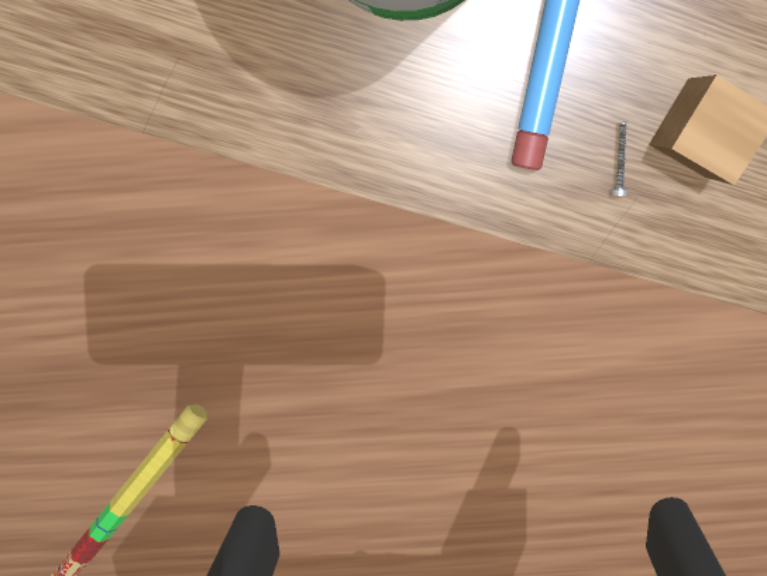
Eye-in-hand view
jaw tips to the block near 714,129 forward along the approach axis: 10.4 centimetres
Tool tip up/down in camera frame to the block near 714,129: up
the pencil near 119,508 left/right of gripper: left
